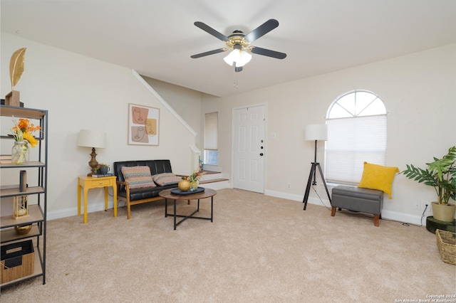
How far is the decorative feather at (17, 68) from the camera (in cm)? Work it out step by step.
Edges: (17, 49), (13, 89)
Physical span: about 31.4 cm
Span in pixels = sqrt((17 - 13)^2 + (89 - 49)^2) = 40 px
Focal length: about 210 px
Depth = focal length * physical span / span in pixels = 210 * 31.4 / 40 = 164.8 cm
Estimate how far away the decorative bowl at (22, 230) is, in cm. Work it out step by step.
Edges: (14, 229), (31, 226)
Physical span: about 15.1 cm
Span in pixels = sqrt((31 - 14)^2 + (229 - 226)^2) = 17 px
Depth = focal length * physical span / span in pixels = 210 * 15.1 / 17 = 186.5 cm
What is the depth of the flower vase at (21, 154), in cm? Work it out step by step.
Edges: (19, 141), (19, 164)
Physical span: about 17.8 cm
Span in pixels = 164 - 141 = 23 px
Depth = focal length * physical span / span in pixels = 210 * 17.8 / 23 = 162.5 cm
